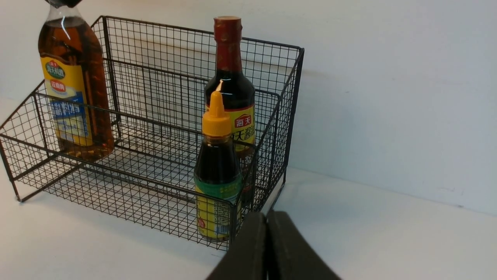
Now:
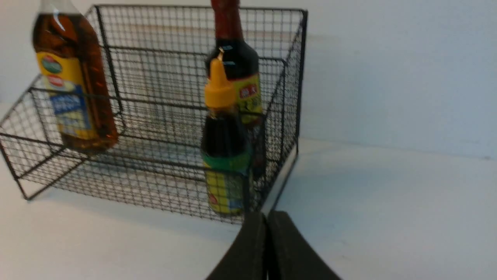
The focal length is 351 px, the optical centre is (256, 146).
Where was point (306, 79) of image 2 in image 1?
[298, 110]
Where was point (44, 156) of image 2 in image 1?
[40, 160]
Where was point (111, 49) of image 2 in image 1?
[114, 62]
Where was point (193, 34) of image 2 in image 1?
[194, 56]
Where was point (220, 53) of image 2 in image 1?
[220, 83]
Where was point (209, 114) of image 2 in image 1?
[204, 141]
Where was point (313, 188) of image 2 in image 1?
[296, 216]
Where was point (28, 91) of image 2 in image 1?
[31, 95]
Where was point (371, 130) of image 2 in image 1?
[355, 163]
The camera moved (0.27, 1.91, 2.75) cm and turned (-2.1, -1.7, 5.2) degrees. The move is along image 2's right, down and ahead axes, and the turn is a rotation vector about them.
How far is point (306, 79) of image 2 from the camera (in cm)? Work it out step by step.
In image 1: (298, 110)
Lens distortion: small
With the camera's turn undone = (298, 110) rotated by (2.1, 1.7, -5.2) degrees = (305, 93)
Parallax in y = 93 - 79 = 14 px
Pixels from centre = 93 - 146 = -53 px
Depth = (focal length * move down - pixels from centre * move ahead) / parallax = (351 * 1.91 - (-53) * 2.75) / 14 = (670.41 - (-145.75)) / 14 = 816.16 / 14 = 58.3 cm
